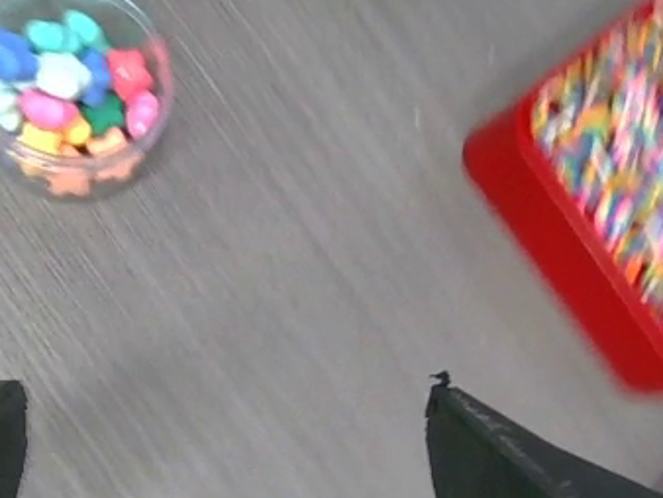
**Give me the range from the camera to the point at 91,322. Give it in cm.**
35

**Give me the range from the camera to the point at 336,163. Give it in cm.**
41

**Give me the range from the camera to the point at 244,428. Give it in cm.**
36

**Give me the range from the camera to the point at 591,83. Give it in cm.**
45

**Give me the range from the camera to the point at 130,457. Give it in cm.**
34

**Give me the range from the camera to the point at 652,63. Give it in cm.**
47

